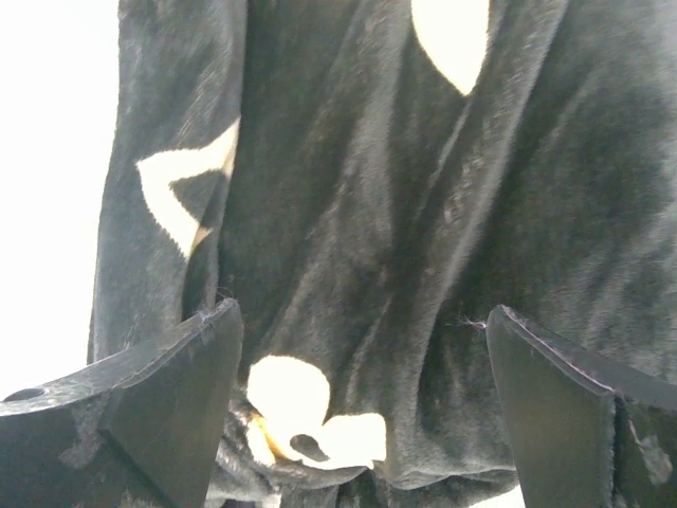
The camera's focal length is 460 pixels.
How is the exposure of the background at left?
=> Very bright, overexposed
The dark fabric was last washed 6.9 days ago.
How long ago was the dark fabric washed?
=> 6.9 days ago
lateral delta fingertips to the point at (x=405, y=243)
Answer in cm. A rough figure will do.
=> right: 2 cm
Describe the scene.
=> A dark, plush-looking fabric with pale cream shapes lies in loose folds on a bright white surface. Two dark gripper fingers reach in from the lower left and lower right, with the fabric between and beneath them.
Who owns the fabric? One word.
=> Unknown
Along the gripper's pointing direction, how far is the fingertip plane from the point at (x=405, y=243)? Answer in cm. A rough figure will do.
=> 7 cm
